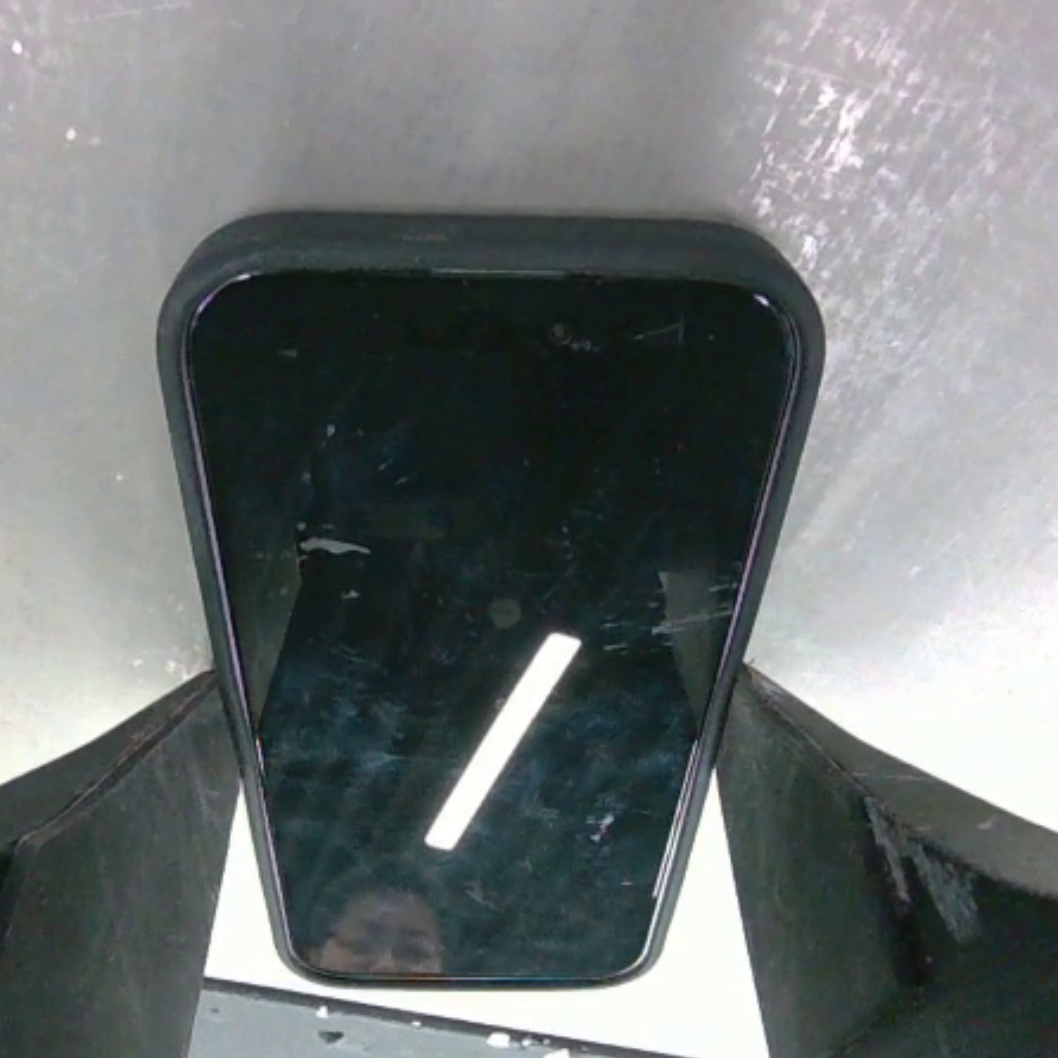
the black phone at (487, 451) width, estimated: 74 mm
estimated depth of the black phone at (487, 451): 110 mm
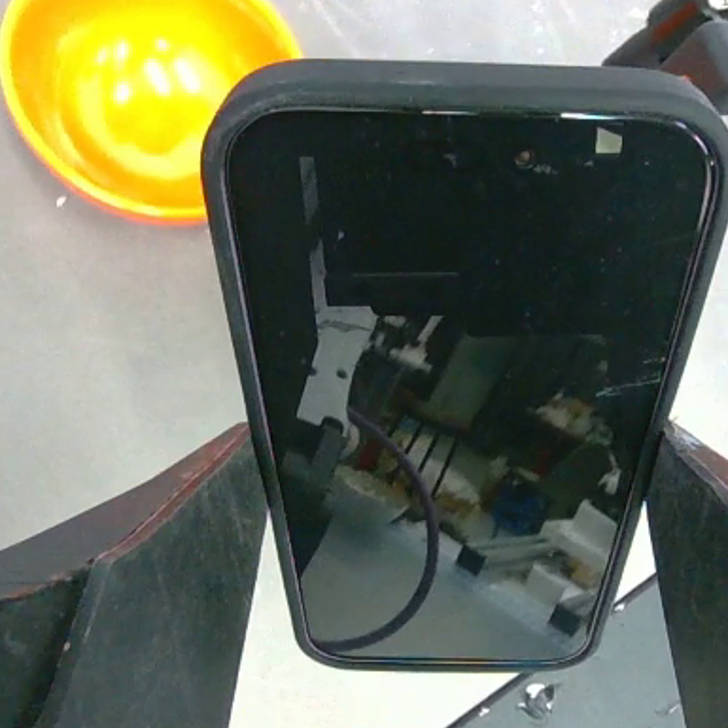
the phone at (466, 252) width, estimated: 74 mm
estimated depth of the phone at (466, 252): 111 mm
